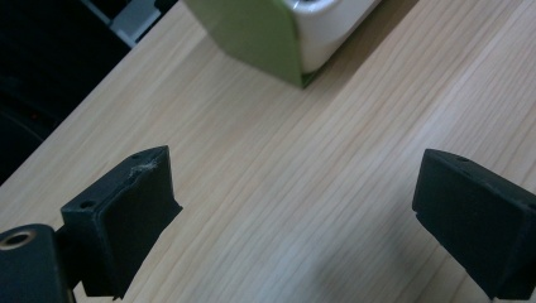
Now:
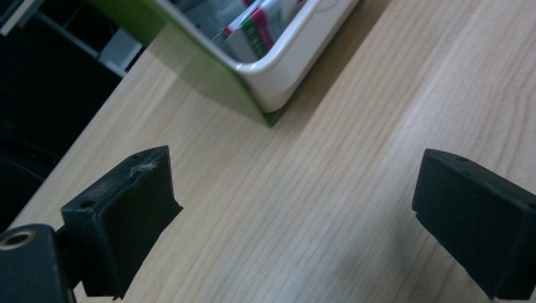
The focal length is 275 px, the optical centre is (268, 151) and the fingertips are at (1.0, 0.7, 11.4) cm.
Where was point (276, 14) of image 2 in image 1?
out of view
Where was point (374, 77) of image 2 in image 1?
[420, 46]
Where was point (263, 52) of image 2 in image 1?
out of view
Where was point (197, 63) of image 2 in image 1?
[241, 8]
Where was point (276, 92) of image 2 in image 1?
[323, 42]
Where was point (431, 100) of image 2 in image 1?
[475, 77]
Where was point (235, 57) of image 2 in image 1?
out of view
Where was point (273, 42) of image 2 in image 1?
out of view
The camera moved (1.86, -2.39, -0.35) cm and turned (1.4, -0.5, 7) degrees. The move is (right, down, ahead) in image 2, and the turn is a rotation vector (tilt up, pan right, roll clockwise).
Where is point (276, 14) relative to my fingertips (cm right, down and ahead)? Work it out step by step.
Match in image 1: out of view, so can't triangulate
Depth ~ 13.2 cm
Right of the camera = (x - centre x) * depth / focal length = (276 - 268) * 13.2 / 275 = 0.4 cm
Down from the camera = (y - centre y) * depth / focal length = (14 - 151) * 13.2 / 275 = -6.6 cm
Offset = (right, down, depth) - fingertips = (0.4, -6.6, 13.2) - (1.0, 0.7, 11.4) = (-0.6, -7.3, 1.8) cm
If I closed now, would that point be between the fingertips? no
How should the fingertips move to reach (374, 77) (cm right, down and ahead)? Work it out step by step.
Match in image 1: (420, 46)
Lens distortion: small
Corrected for the turn = (420, 46) rotated by (-1.4, 0.5, -7) degrees = (408, 35)
Parallax in y = 35 - 77 = -42 px
Pixels from centre = 35 - 151 = -116 px
Depth = (focal length * move down - pixels from centre * move ahead) / parallax = (275 * (-2.39) - (-116) * (-0.35)) / (-42) = (-657.25 - 40.6) / (-42) = -697.85 / (-42) = 16.6 cm
Right of the camera = (x - centre x) * depth / focal length = (374 - 268) * 16.6 / 275 = 6.4 cm
Down from the camera = (y - centre y) * depth / focal length = (77 - 151) * 16.6 / 275 = -4.5 cm
Offset = (right, down, depth) - fingertips = (6.4, -4.5, 16.6) - (1.0, 0.7, 11.4) = (5.4, -5.2, 5.2) cm
If I closed now, would that point be between the fingertips? no
